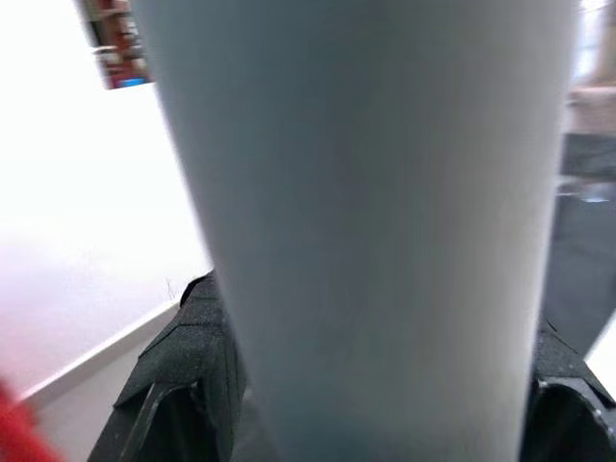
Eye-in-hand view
The estimated depth of the spot at [497, 91] from the camera is 4.2 cm.
The leg at [366, 221] lies at roughly 4.8 cm from the camera.
In the real scene, the spot at [531, 64] and the leg at [366, 221] are separated by 2.6 cm, point to point.
